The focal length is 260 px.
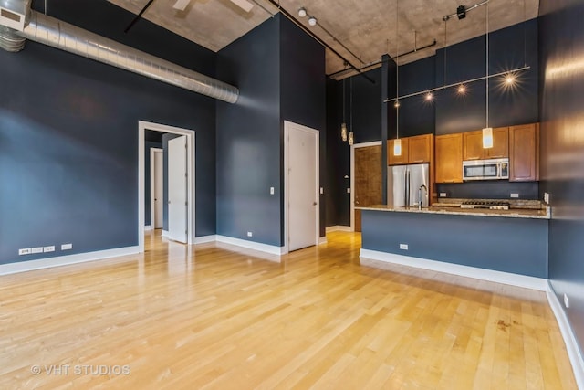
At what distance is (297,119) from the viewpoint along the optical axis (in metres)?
5.32

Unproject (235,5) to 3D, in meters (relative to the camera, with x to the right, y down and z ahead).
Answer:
(-0.98, -3.32, 4.57)

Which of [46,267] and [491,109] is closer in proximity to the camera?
[46,267]

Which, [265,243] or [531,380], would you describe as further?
[265,243]

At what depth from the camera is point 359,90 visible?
7.37 metres

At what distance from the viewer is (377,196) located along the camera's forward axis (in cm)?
710

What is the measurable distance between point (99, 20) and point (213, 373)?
18.7ft

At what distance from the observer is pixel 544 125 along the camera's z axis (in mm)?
3727

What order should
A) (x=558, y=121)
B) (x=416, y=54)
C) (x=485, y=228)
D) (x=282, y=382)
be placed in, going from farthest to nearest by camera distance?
(x=416, y=54)
(x=485, y=228)
(x=558, y=121)
(x=282, y=382)

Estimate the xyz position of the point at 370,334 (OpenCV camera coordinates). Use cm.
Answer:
(65, 116, 218)

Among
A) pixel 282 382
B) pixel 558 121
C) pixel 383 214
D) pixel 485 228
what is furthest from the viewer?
pixel 383 214

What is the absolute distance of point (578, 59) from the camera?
178 centimetres

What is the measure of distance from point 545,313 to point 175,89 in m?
6.60

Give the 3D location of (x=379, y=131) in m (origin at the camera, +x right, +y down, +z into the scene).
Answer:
(2.32, -1.70, 6.97)

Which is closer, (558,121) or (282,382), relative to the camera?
(282,382)

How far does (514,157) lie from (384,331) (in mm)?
4633

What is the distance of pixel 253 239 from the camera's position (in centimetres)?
542

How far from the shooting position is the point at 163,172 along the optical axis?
269 inches

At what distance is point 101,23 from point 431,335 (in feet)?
21.3

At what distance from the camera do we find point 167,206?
260 inches

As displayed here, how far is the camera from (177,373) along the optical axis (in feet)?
5.65

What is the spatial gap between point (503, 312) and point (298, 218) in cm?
347

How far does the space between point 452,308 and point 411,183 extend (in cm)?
369
